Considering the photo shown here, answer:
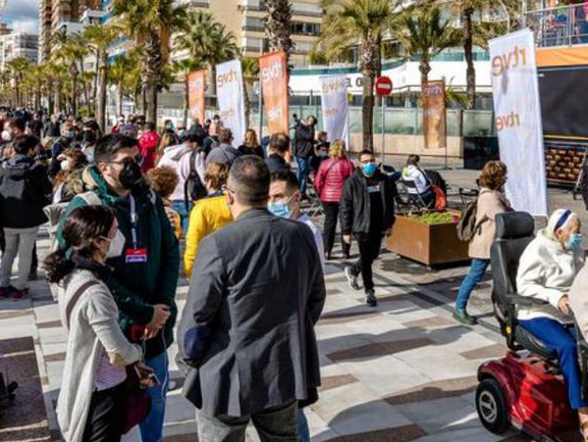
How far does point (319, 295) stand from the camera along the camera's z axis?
3261 mm

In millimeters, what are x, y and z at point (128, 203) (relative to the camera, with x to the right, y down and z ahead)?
(-892, -95, 3703)

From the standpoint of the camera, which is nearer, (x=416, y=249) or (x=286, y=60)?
(x=416, y=249)

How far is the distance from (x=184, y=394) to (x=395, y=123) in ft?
100

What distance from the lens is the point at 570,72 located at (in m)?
17.4

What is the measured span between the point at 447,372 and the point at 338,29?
27.3 metres

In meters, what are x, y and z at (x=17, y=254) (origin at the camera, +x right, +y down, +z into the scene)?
(-3.34, 0.40, 8.28)

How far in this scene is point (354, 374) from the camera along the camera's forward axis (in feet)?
19.1

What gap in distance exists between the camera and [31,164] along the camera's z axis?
7554 mm

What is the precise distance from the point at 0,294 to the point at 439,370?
491 cm

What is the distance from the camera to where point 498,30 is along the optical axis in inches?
1400

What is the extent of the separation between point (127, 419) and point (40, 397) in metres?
1.15

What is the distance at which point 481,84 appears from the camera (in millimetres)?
37341

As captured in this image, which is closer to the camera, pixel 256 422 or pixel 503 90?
pixel 256 422

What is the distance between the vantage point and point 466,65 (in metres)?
35.8

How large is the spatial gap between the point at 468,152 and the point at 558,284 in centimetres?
2134

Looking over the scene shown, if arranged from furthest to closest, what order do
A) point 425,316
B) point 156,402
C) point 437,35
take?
point 437,35 → point 425,316 → point 156,402

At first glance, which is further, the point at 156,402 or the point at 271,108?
the point at 271,108

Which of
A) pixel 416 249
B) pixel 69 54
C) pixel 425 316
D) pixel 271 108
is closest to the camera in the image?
pixel 425 316

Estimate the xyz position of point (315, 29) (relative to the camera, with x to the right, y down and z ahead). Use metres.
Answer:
(2.23, -20.08, 71.61)

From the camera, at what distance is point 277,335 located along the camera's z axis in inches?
118

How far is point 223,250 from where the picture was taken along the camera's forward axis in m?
2.89

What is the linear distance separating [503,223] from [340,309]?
274 cm
